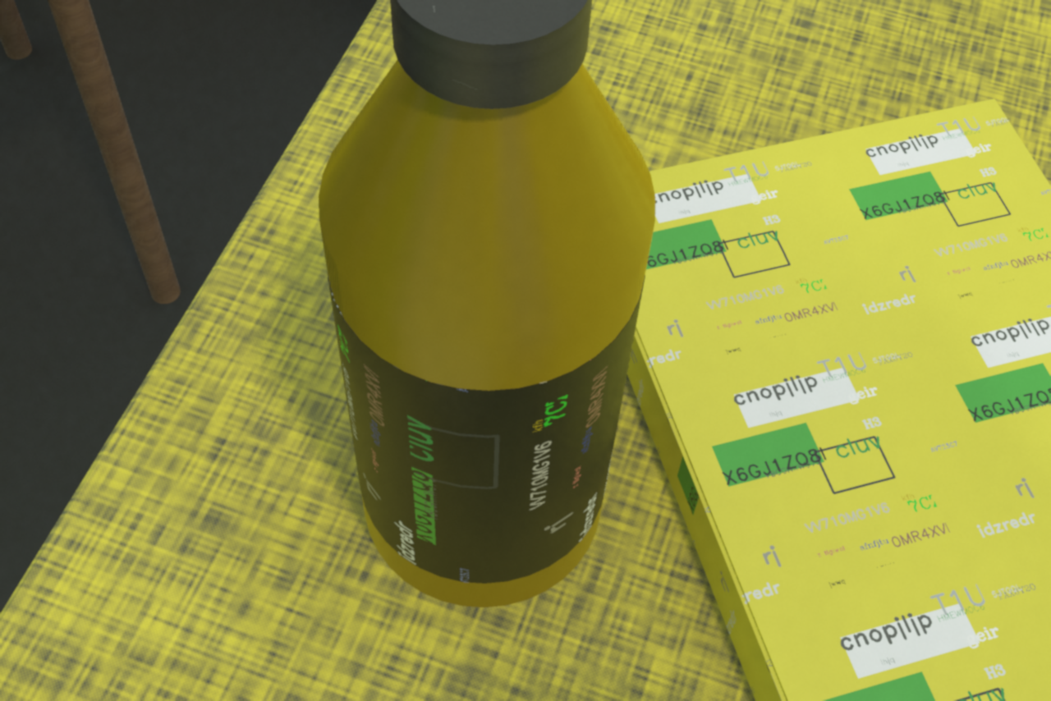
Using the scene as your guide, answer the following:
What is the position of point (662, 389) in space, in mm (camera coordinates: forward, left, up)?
(334, -34, -10)

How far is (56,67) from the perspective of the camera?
4.795ft

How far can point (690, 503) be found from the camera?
1.078ft

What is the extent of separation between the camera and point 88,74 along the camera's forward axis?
1037 millimetres

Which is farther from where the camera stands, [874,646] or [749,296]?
[749,296]

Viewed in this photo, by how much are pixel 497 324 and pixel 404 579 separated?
0.398 feet

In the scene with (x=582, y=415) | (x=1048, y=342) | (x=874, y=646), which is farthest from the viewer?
(x=1048, y=342)

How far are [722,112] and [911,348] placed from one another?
10.7 cm

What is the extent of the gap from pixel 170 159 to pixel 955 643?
122.1cm

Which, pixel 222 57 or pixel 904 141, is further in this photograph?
pixel 222 57

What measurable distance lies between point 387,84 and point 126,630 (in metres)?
0.165

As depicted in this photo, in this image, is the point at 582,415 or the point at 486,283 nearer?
the point at 486,283

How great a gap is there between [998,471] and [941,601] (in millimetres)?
39

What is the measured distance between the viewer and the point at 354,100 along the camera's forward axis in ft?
1.342

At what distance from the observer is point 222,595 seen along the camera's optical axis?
322 millimetres

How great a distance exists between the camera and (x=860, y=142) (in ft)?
1.247

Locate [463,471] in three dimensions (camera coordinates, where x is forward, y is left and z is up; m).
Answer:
(0.263, 0.012, -0.024)

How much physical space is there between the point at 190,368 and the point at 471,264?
0.534 feet

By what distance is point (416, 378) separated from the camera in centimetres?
23.8

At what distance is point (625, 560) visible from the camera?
330 mm

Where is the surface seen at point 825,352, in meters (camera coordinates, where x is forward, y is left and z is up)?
(0.341, -0.076, -0.001)

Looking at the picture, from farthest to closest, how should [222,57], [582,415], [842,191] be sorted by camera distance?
[222,57] > [842,191] > [582,415]

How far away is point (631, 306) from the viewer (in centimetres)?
24.2
